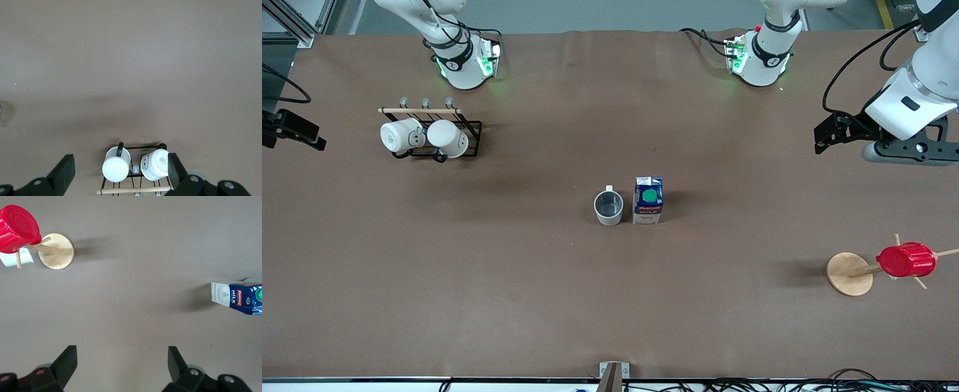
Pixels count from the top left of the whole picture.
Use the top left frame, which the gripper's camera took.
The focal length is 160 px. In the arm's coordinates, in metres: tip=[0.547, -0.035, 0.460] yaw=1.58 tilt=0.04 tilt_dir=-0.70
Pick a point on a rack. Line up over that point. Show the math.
Rack: pixel (135, 189)
Going straight down, the gripper lands at: (131, 97)
Error right in the picture ≈ 0.013 m
Error up in the picture ≈ -0.270 m
Picture right, in the arm's axes = (cos(yaw), sin(yaw)) = (cos(1.58), sin(1.58)) = (-0.009, 1.000)
Picture up, in the arm's axes = (-sin(yaw), cos(yaw)) = (-1.000, -0.009)
Move = error right × picture right + error up × picture up = 0.013 × (-0.009, 1.000) + (-0.270) × (-1.000, -0.009) = (0.270, 0.015) m
Target = tip + move = (0.547, -0.035) + (0.270, 0.015) = (0.817, -0.020) m
Distance to move = √(0.270² + 0.015²) = 0.270 m
Lined up before the move (within 0.02 m)? 0.270 ≥ 0.02, so no
